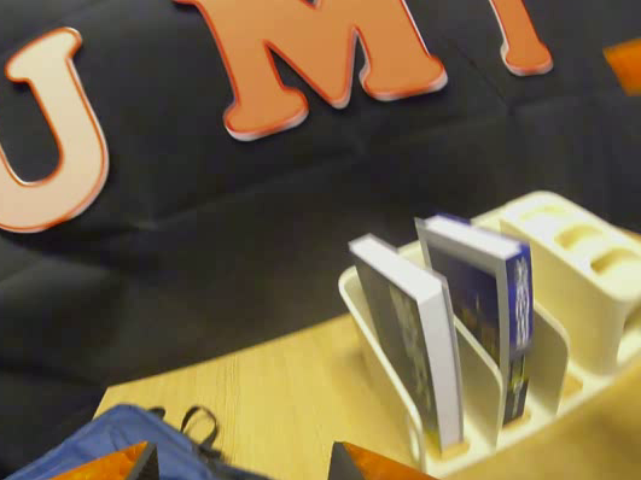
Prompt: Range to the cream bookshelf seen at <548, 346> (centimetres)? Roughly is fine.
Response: Estimated at 34 cm.

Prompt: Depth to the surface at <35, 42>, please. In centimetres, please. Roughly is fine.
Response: Close to 37 cm.

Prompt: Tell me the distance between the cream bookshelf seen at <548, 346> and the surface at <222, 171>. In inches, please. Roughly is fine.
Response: The distance is about 20 in.

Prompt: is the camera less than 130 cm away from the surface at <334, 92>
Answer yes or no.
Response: Yes.

